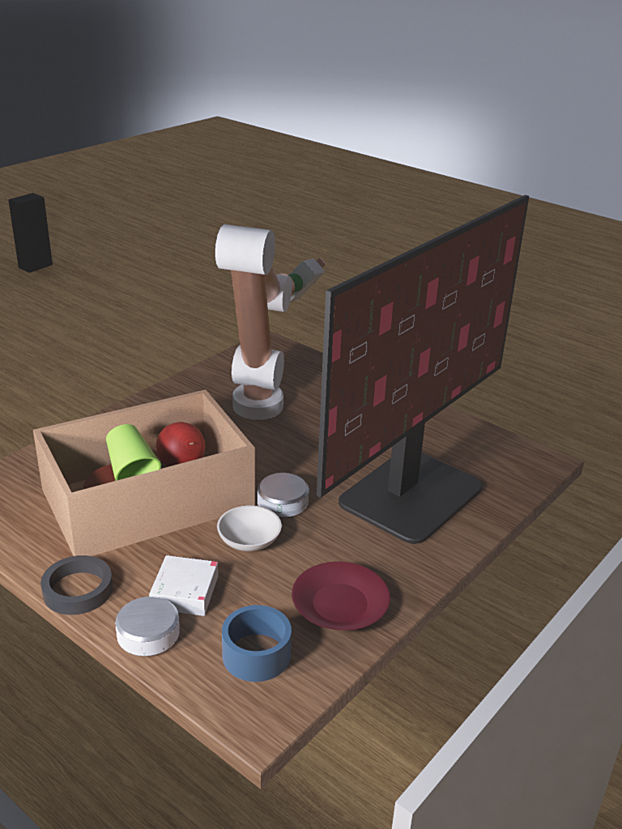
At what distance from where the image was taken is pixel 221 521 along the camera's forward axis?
4.645ft

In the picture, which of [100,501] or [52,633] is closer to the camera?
[100,501]

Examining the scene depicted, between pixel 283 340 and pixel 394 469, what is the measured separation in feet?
1.977

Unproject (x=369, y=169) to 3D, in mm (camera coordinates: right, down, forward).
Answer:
(401, -1675, 6143)

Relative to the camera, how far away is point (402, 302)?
4.134 feet

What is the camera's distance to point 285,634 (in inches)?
46.72

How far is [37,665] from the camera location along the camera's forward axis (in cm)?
235.1

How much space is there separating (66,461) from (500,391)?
245.3 centimetres

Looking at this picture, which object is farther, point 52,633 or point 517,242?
point 52,633

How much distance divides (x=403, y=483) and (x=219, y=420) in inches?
12.87

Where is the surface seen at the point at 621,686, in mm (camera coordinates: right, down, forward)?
(549, 480, 1587)

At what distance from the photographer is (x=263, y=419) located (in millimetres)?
1716

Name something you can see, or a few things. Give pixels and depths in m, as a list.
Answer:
- box [186, 584]: 1.288 m
- cup [129, 451]: 1.393 m

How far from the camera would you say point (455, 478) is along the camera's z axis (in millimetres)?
1561

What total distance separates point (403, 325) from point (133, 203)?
4438mm

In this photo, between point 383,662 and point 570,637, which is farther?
point 383,662

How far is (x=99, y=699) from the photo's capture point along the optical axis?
2.267 metres

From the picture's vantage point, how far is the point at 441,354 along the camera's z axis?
1.417 m
